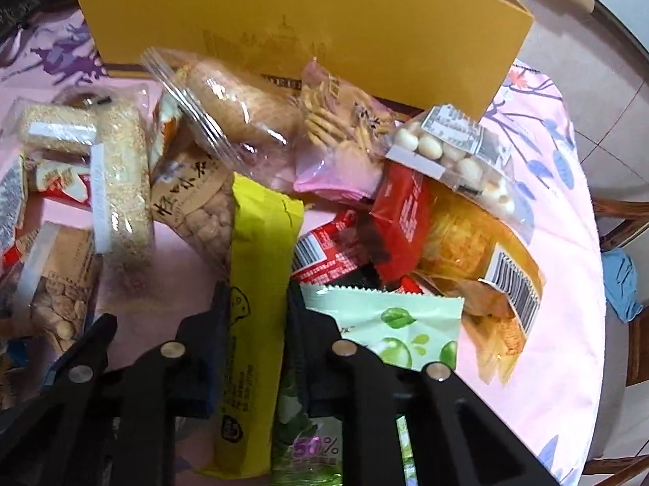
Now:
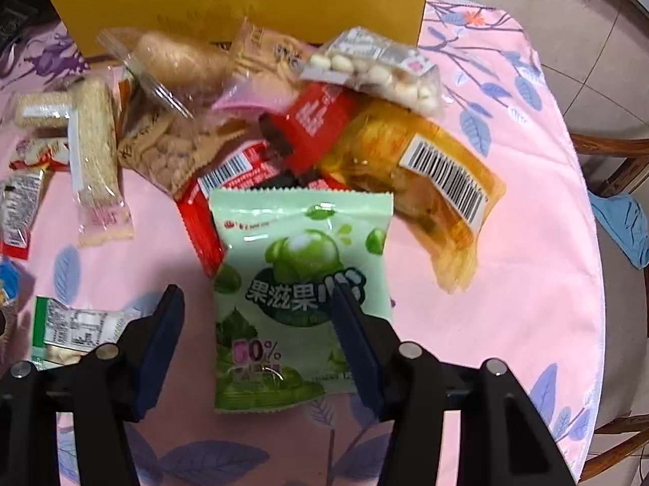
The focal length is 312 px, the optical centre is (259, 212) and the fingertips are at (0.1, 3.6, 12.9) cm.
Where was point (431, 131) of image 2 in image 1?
[506, 238]
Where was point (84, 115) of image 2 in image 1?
[112, 151]
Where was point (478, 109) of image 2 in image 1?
[524, 190]
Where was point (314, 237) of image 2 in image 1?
[390, 344]
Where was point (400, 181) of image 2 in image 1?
[474, 288]
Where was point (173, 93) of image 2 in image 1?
[235, 147]
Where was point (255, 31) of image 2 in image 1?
[332, 82]
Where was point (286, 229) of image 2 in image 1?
[364, 335]
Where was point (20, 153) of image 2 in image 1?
[21, 172]
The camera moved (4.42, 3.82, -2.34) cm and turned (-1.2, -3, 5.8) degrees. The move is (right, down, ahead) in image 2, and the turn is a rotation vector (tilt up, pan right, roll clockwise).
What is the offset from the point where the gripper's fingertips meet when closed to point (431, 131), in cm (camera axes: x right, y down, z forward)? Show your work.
Same point in image 1: (506, 238)
Lens distortion: too large to triangulate
Depth by eye ≈ 13.5 cm
Right of the camera ≈ 8.6 cm
Down from the camera ≈ -4.0 cm
From the fingertips = (right, down, depth) - fingertips = (8.6, -4.0, 13.5) - (0.1, 3.6, 12.9) = (8.5, -7.6, 0.6) cm
Would the fingertips close on that exact spot? no
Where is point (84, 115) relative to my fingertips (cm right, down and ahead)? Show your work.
Same point in image 1: (112, 151)
Lens distortion: too large to triangulate
Depth by eye ≈ 18.0 cm
Right of the camera ≈ -11.9 cm
Down from the camera ≈ -6.6 cm
From the fingertips = (right, down, depth) - fingertips = (-11.9, -6.6, 18.0) - (0.1, 3.6, 12.9) = (-12.0, -10.2, 5.1) cm
Would the fingertips close on that exact spot? no
